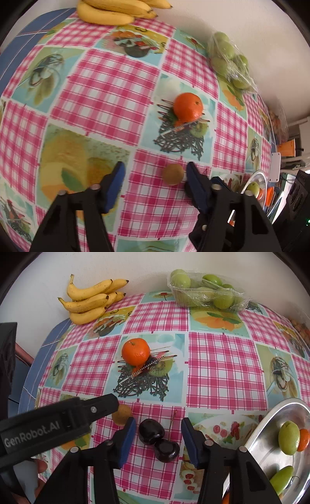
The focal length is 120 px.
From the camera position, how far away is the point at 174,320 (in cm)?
19.6

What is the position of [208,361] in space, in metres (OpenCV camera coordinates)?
(0.072, -0.038, 0.154)

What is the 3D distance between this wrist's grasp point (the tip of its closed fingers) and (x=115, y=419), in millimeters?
50

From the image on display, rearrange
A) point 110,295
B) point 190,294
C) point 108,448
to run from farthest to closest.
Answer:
point 110,295 → point 190,294 → point 108,448

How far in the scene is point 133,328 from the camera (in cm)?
20.9

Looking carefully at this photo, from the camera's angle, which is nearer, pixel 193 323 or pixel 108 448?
pixel 108 448

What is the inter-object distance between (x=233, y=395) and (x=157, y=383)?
103mm

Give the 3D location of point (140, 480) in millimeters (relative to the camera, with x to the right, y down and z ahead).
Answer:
(-21, 115, 116)

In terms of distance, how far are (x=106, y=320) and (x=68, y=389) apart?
0.191m

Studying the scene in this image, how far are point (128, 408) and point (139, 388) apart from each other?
0.112 feet

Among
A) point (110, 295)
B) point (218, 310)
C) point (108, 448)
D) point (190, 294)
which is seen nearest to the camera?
point (108, 448)

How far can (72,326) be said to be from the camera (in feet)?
0.996

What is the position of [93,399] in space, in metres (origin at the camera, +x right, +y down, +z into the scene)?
(-0.056, 0.009, 0.095)

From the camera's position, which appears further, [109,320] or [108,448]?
[109,320]

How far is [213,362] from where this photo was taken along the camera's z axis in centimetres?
15.2

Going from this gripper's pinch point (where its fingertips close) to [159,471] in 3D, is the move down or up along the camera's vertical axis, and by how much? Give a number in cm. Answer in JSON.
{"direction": "down", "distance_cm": 6.3}

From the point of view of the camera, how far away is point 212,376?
14.6cm

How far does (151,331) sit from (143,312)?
8.2cm

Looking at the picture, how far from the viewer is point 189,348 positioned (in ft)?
0.554

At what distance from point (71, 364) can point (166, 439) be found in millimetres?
254

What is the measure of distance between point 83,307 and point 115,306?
0.101 metres

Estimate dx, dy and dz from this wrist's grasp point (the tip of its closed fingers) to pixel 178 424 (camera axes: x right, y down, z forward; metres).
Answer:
(0.025, 0.006, 0.005)

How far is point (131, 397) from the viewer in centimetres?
15.9

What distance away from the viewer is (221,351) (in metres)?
0.156

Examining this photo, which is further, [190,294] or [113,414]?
[190,294]

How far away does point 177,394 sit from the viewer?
5.84 inches

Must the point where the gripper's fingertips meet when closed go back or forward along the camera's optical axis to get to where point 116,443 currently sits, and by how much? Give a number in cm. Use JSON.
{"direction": "back", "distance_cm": 5.2}
